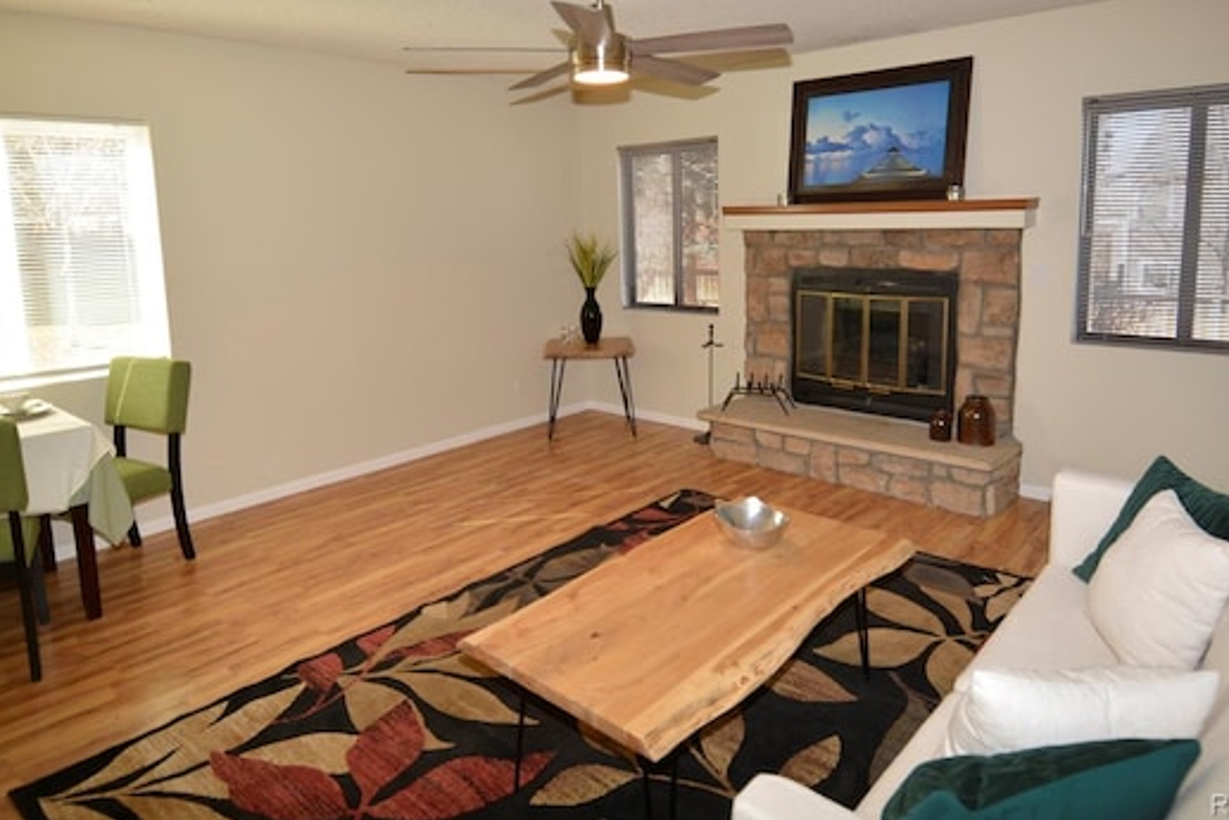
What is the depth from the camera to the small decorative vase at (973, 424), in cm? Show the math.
Edge pixels: (976, 394), (976, 446)
Actual span parallel to the image plane ≈ 27.8 cm
Span in the image = 446 - 394 = 52 px
Focal length ≈ 780 px
Depth = focal length * actual span / span in the image = 780 * 27.8 / 52 = 417.0 cm
